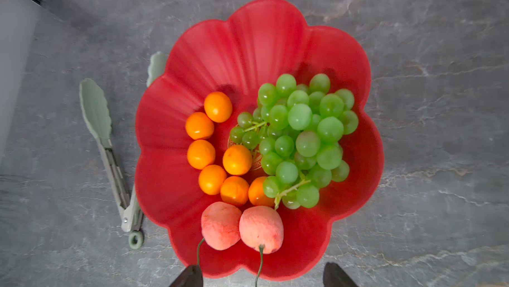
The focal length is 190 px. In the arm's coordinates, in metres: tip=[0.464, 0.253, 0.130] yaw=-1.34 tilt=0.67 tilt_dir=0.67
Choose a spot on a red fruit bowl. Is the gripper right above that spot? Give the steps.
Red fruit bowl: at (254, 52)
Spot straight below the gripper: (288, 236)
Gap right in the picture ≈ -0.035 m
Gap up in the picture ≈ 0.184 m
Picture right, in the arm's axes = (cos(yaw), sin(yaw)) = (cos(-1.34), sin(-1.34)) = (0.229, -0.973)
Picture up, in the arm's axes = (-sin(yaw), cos(yaw)) = (0.973, 0.229)
Move = gap right × picture right + gap up × picture up = -0.035 × (0.229, -0.973) + 0.184 × (0.973, 0.229) = (0.171, 0.076) m
Goal = tip + move = (0.464, 0.253) + (0.171, 0.076) = (0.635, 0.329) m
Distance to move = √(0.171² + 0.076²) = 0.187 m
Lined up (within 0.02 m)? 0.187 ≥ 0.02, so no
